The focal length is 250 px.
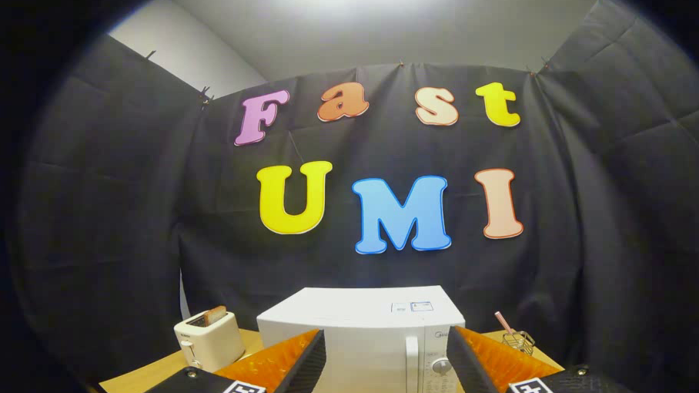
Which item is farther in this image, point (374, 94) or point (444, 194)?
point (374, 94)

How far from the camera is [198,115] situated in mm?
1199

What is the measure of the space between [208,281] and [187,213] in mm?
379

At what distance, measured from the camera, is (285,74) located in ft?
8.81

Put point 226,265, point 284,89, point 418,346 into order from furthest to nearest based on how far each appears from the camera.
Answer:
point 284,89 > point 226,265 > point 418,346

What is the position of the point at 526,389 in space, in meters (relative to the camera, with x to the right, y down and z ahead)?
(0.062, 0.078, 0.046)

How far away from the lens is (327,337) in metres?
0.37

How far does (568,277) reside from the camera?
21.59 inches

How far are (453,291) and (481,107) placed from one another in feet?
2.87

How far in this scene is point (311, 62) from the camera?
2.47 meters

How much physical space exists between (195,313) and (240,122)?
1.08 meters

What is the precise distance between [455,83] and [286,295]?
4.126 ft

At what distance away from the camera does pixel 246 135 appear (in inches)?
44.61

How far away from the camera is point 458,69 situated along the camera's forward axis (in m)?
1.01

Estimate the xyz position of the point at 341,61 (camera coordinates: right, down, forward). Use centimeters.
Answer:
(-15.5, -172.5, 241.5)

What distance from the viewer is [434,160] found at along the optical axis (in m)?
0.89

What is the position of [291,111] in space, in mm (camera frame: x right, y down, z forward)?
(-285, -468, 1121)

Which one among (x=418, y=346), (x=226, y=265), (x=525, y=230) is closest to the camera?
(x=418, y=346)

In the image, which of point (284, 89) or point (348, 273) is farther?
point (284, 89)

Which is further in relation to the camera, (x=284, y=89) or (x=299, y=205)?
(x=284, y=89)

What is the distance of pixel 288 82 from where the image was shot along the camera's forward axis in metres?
1.20

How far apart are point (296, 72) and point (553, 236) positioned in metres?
3.05

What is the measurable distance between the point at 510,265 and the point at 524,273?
0.07 m
